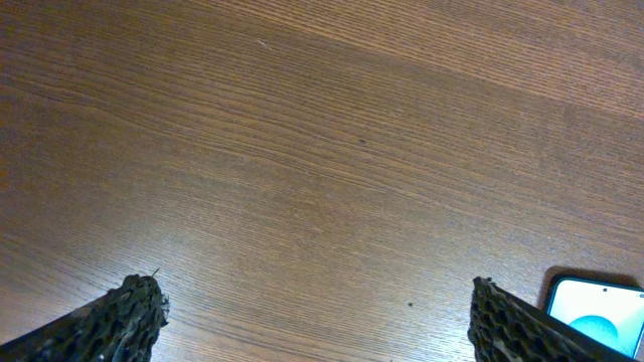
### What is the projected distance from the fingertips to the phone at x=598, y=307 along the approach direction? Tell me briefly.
124 mm ahead.

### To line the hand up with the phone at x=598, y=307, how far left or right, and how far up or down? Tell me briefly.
You'd go 227 mm to the right and 138 mm down.

